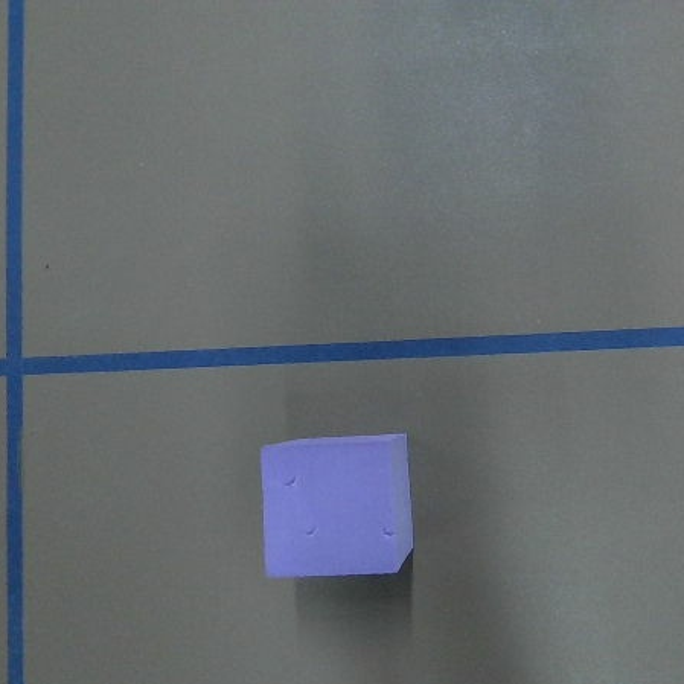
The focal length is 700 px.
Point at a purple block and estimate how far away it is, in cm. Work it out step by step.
Pixel: (334, 491)
Opposite edges: (334, 437), (340, 575)
Span in the image = √((340 - 334)² + (575 - 437)²) = 138 px
Real span ≈ 6.3 cm
Depth = focal length × real span / span in the image = 700 × 6.3 / 138 = 32.0 cm
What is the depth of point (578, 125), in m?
0.378
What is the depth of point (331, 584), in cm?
38.1
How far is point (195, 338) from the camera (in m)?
0.396
